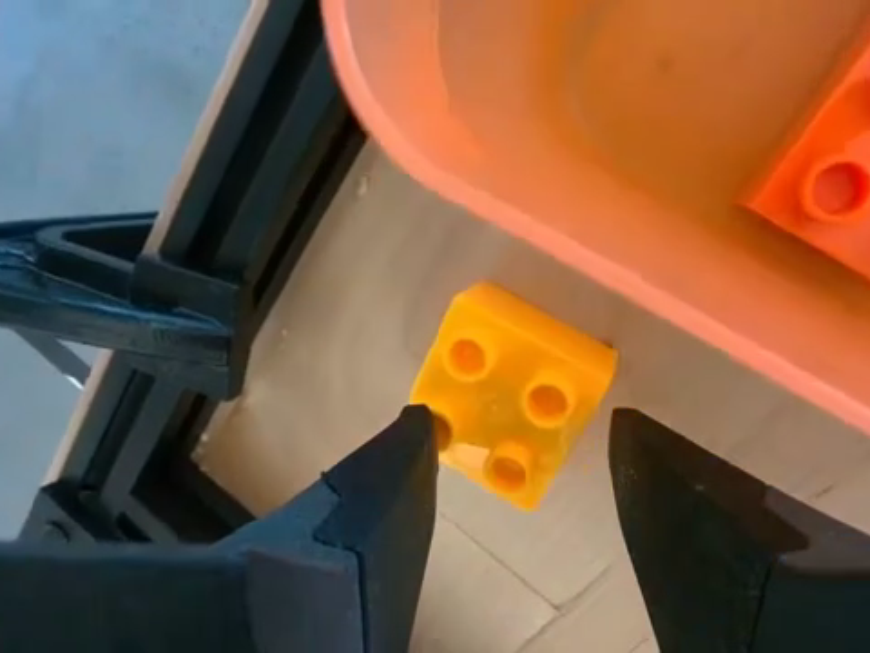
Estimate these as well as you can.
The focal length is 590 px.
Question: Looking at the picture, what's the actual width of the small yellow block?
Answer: Approximately 3.0 centimeters

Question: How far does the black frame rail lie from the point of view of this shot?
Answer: Approximately 11.4 centimeters

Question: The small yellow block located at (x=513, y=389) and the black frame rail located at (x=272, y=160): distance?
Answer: Approximately 6.4 centimeters

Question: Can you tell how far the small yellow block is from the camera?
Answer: Approximately 10.3 centimeters

